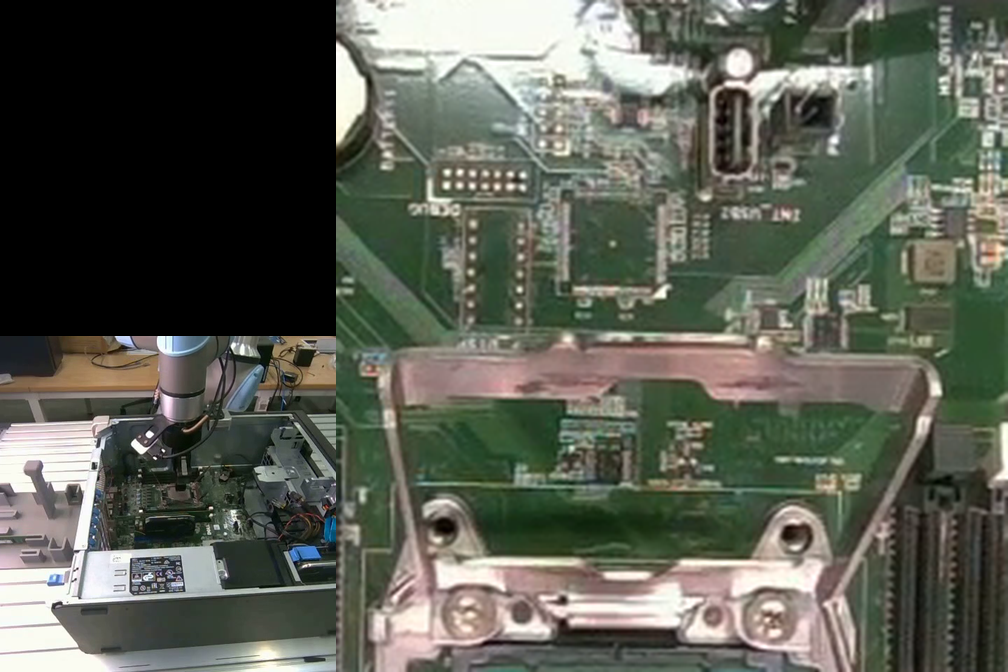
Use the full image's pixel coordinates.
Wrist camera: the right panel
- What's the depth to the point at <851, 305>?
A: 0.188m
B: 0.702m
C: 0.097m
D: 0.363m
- A
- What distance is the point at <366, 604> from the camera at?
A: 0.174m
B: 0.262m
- A
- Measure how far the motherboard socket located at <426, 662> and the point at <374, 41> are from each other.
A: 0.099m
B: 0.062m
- A
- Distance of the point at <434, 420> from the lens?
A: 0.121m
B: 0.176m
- B
